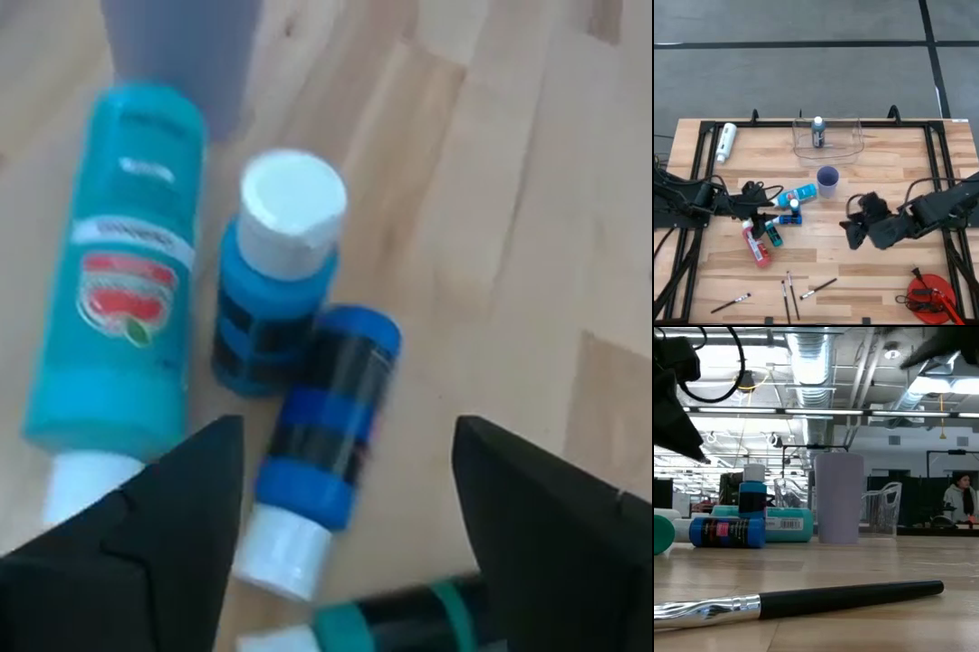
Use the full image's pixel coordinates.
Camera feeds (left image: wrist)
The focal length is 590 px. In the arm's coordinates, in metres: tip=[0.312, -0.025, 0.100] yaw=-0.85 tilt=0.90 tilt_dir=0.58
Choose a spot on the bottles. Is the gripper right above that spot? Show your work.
Bottles: at (270, 272)
Spot straight below the gripper: (299, 528)
Gap right in the image ≈ -0.016 m
Gap up in the image ≈ 0.054 m
Image right, in the arm's axes = (cos(yaw), sin(yaw)) = (cos(-0.85), sin(-0.85)) = (0.660, -0.751)
Image up, in the arm's axes = (-sin(yaw), cos(yaw)) = (0.751, 0.660)
Move = gap right · image right + gap up · image up = -0.016 · (0.660, -0.751) + 0.054 · (0.751, 0.660) = (0.030, 0.048) m
New position = tip + move = (0.312, -0.025) + (0.030, 0.048) = (0.342, 0.023) m
Length of the move = √(0.030² + 0.048²) = 0.057 m
Lined up (within 0.02 m)? 0.057 ≥ 0.02, so no
